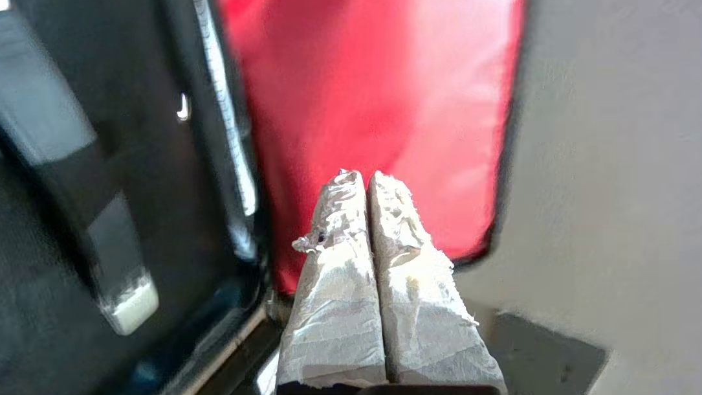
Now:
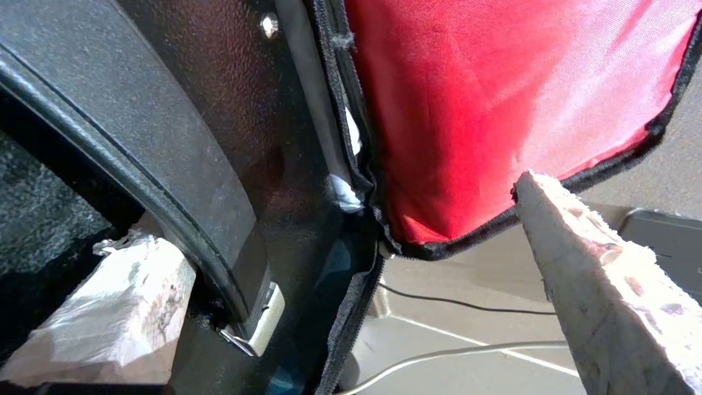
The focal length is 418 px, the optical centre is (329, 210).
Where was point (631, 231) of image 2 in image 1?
[499, 333]
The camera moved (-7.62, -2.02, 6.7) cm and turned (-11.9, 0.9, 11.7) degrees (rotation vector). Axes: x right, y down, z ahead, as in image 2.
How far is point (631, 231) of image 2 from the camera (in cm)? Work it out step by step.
In image 1: (499, 333)
Lens distortion: small
Corrected for the turn = (499, 333) rotated by (11.9, -0.9, -11.7) degrees = (498, 208)
Disparity in x = 498 - 631 = -133 px
Pixels from centre = 498 - 329 = 169 px
Depth = (focal length × move right - pixels from centre × move ahead) / disparity = (418 × (-7.62) - 169 × 6.7) / (-133) = (-3185.16 - 1132.3) / (-133) = -4317.46 / (-133) = 32.5 cm
